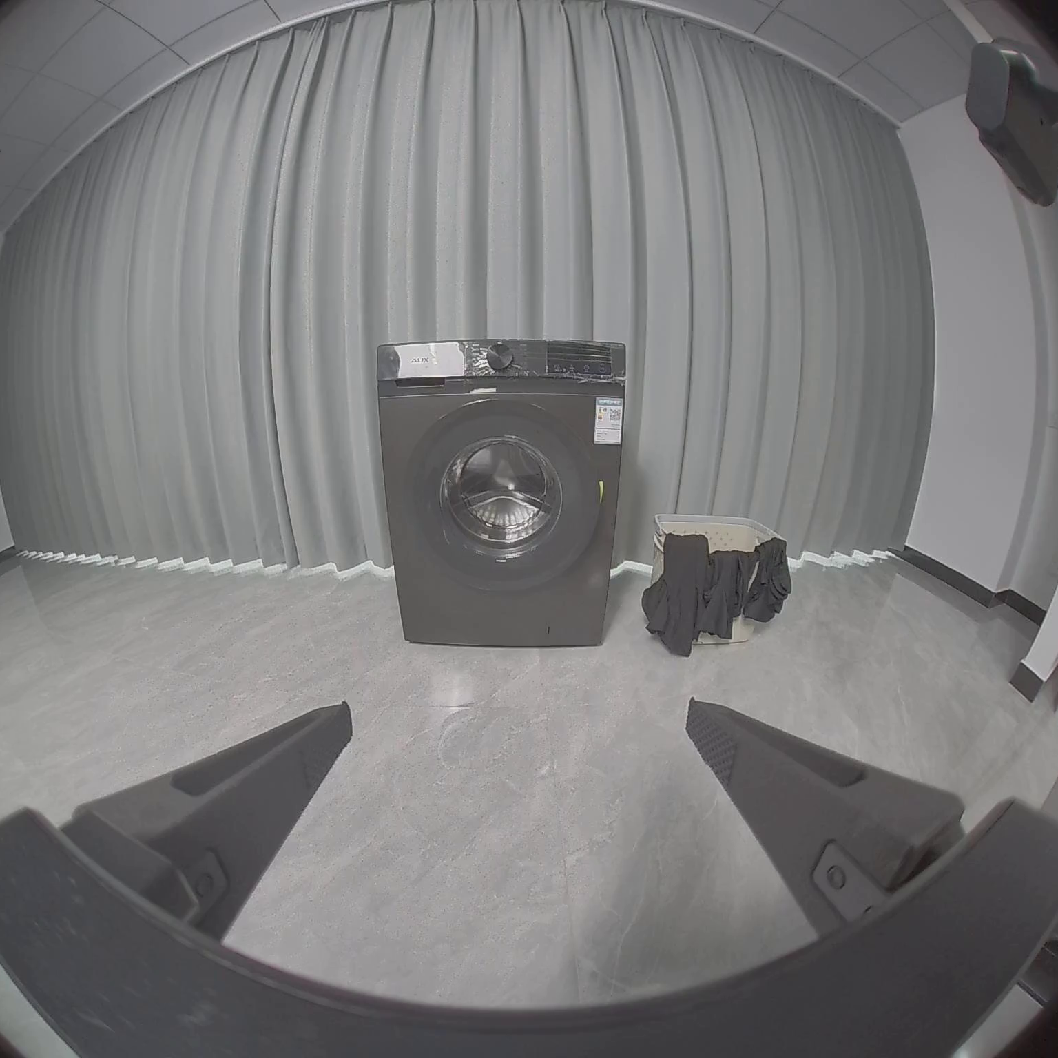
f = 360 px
What's the grey washing machine's width? roughly 58.6cm
Given the grey washing machine and the cream laundry basket, return the one farther from the camera. It would be the cream laundry basket.
